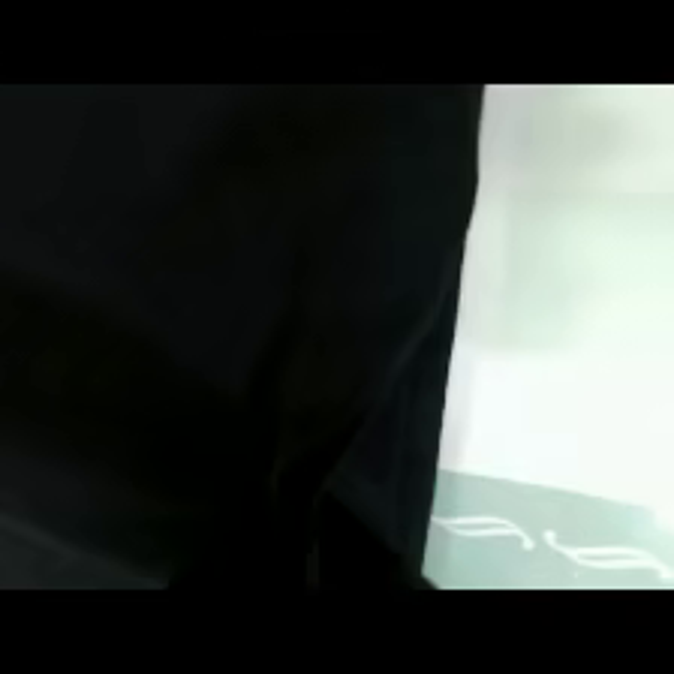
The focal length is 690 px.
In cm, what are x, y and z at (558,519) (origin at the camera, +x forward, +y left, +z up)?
(20.6, -7.9, -4.3)

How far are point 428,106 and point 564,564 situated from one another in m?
0.142

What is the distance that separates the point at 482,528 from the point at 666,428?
65mm

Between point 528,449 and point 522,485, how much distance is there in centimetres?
1.4

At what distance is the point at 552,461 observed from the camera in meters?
0.196

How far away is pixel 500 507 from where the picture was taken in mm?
212

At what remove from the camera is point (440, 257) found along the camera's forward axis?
0.584ft

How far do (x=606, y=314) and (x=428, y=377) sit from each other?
0.163 ft

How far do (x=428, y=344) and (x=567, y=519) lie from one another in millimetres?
68

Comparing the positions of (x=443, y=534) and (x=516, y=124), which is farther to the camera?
(x=443, y=534)

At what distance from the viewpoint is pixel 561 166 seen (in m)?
0.155

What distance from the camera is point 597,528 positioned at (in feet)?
0.662

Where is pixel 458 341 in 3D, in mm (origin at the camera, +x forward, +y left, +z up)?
(189, -45, 9)

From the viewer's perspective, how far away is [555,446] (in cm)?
19.3

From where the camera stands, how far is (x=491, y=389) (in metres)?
0.192

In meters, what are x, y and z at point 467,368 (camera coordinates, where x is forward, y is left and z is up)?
(0.192, -0.049, 0.002)

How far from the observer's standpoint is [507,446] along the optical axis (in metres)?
0.200

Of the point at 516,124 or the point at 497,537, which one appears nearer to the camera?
the point at 516,124

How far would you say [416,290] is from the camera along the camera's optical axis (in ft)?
0.602

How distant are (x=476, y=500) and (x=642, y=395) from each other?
6.1 cm
